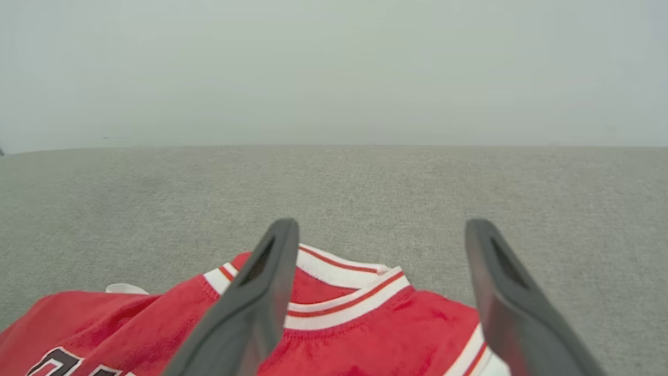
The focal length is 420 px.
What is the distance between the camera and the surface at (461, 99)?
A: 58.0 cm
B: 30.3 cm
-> A
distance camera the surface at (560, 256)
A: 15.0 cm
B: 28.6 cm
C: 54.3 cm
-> B
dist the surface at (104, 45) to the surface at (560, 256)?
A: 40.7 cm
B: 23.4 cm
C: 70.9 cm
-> C
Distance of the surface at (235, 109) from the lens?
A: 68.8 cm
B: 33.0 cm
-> A
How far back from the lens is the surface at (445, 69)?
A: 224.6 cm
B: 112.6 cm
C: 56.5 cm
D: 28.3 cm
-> C
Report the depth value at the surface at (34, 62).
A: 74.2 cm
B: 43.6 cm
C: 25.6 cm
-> A
